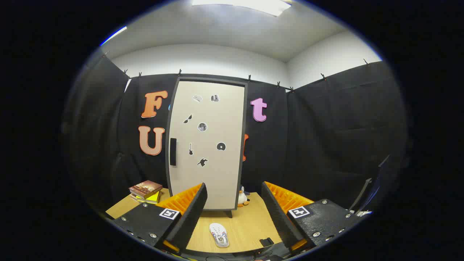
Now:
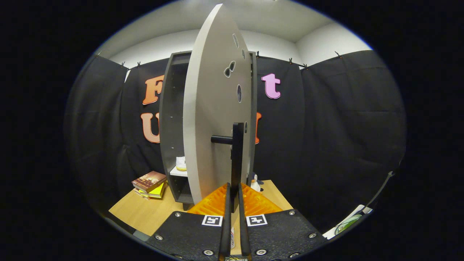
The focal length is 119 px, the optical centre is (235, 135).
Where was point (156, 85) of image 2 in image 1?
[155, 100]
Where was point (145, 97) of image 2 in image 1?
[144, 110]
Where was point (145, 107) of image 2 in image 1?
[143, 120]
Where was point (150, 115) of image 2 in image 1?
[147, 128]
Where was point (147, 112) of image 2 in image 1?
[145, 126]
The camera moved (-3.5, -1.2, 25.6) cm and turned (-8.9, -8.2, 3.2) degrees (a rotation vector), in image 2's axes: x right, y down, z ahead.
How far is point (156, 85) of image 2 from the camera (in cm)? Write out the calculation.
Same point in image 1: (155, 100)
Lens distortion: too large to triangulate
Estimated depth ≈ 74.6 cm
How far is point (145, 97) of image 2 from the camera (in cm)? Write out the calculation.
Same point in image 1: (144, 110)
Lens distortion: too large to triangulate
Estimated depth ≈ 75.5 cm
